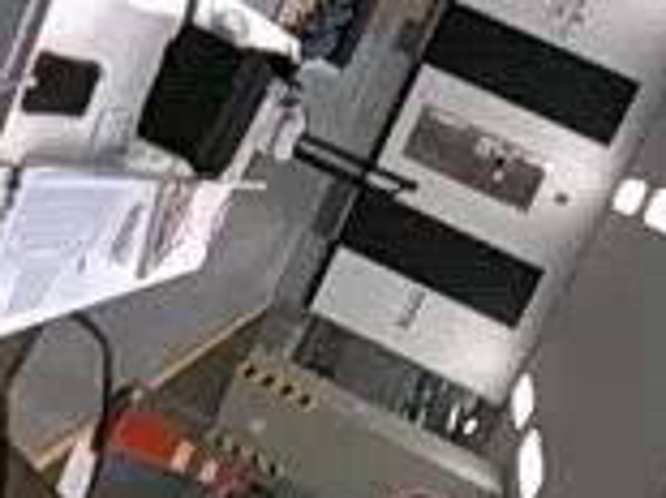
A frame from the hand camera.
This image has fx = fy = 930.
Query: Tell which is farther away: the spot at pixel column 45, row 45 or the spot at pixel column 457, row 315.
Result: spot at pixel column 457, row 315
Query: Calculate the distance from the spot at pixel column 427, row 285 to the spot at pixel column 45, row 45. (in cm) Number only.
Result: 829
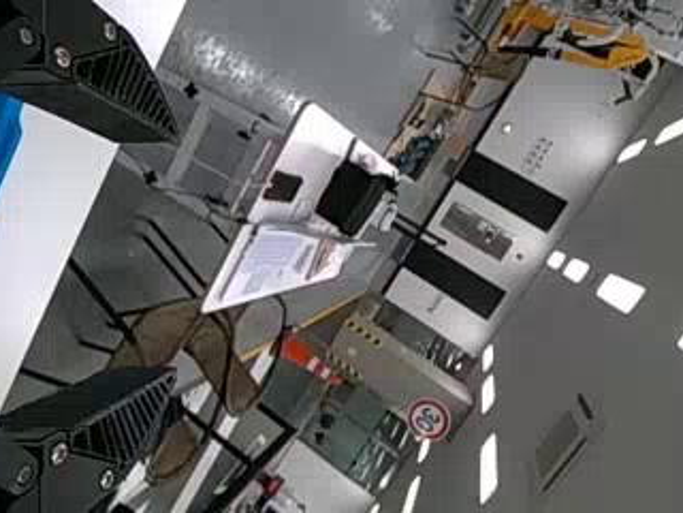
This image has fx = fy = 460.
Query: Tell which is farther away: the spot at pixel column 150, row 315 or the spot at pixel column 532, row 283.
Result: spot at pixel column 532, row 283
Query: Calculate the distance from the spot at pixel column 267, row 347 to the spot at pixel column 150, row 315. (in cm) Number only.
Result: 334
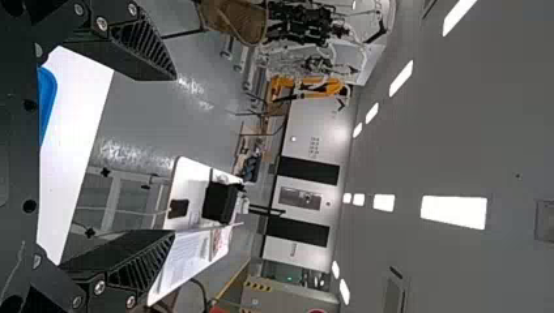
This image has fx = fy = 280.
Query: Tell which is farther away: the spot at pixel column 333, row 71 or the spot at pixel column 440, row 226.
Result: spot at pixel column 333, row 71
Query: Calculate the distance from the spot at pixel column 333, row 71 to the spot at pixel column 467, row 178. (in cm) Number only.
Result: 227
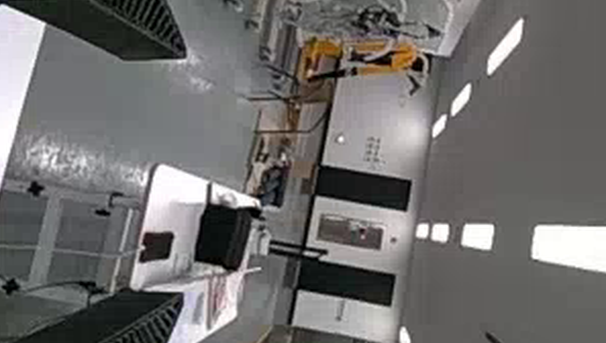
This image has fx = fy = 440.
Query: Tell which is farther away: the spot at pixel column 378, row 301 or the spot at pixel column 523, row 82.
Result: spot at pixel column 378, row 301
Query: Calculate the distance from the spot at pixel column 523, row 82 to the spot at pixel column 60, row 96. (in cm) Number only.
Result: 407
